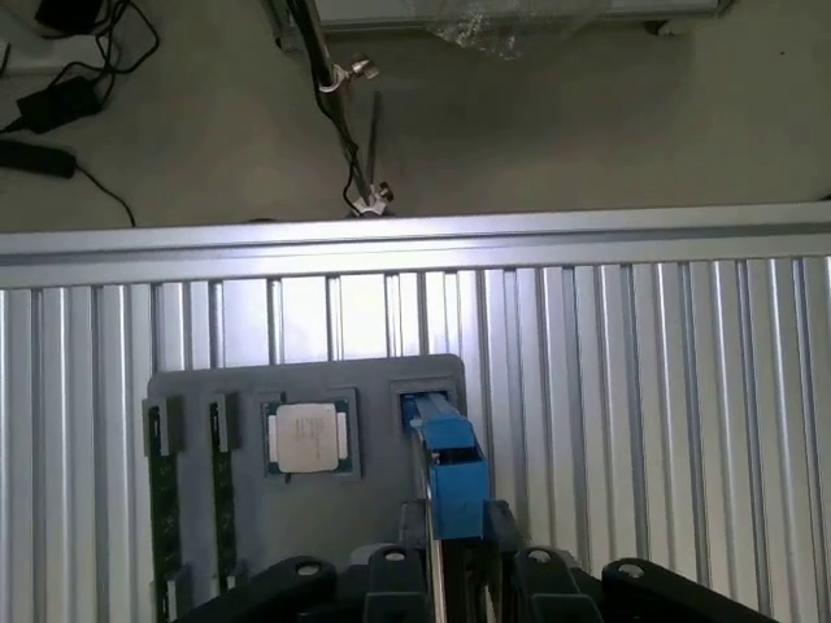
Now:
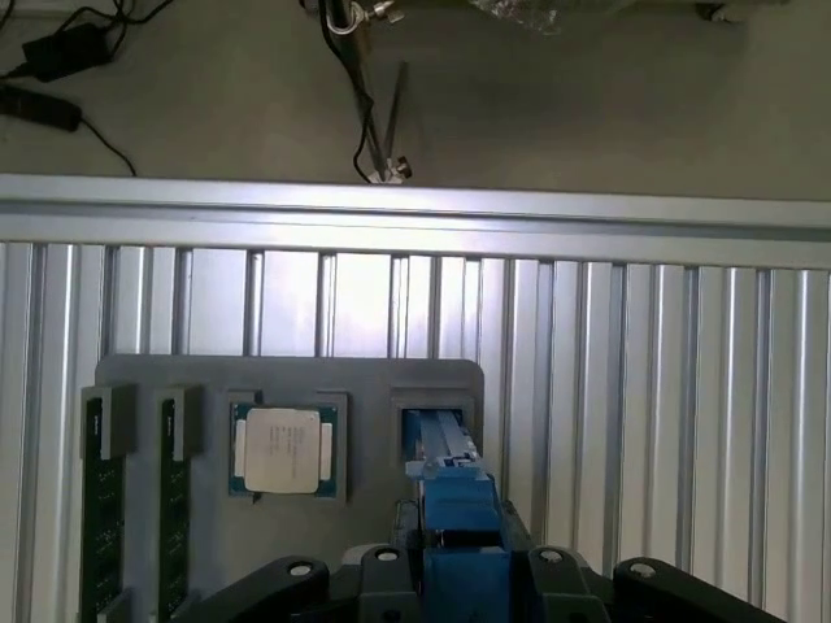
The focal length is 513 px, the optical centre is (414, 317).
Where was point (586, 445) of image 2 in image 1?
[553, 416]
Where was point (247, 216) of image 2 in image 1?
[263, 251]
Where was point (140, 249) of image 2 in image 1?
[179, 285]
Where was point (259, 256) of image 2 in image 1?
[276, 283]
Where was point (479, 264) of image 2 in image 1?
[456, 276]
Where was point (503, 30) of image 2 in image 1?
[467, 57]
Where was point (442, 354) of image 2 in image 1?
[431, 351]
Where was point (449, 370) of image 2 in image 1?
[436, 362]
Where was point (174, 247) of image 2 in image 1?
[207, 280]
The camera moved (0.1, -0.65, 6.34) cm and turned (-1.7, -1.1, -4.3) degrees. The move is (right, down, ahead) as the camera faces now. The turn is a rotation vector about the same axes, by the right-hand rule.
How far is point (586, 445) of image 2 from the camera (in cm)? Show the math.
In image 1: (553, 416)
Lens distortion: small
Without the rotation = (553, 416) rotated by (1.7, 1.1, 4.3) degrees = (556, 411)
Disparity in y = 411 - 445 = -34 px
Pixels from centre = 411 - 317 = 94 px
Depth = (focal length * move down - pixels from centre * move ahead) / disparity = (513 * (-0.65) - 94 * 6.34) / (-34) = (-333.45 - 595.96) / (-34) = -929.41 / (-34) = 27.3 cm
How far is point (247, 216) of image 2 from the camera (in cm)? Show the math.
In image 1: (263, 251)
Lens distortion: small
Without the rotation = (263, 251) rotated by (1.7, 1.1, 4.3) degrees = (279, 225)
Disparity in x = 279 - 247 = 32 px
Pixels from centre = 279 - 414 = -135 px
Depth = (focal length * move right - pixels from centre * move ahead) / disparity = (513 * 0.1 - (-135) * 6.34) / 32 = (51.3 - (-855.9)) / 32 = 907.2 / 32 = 28.4 cm
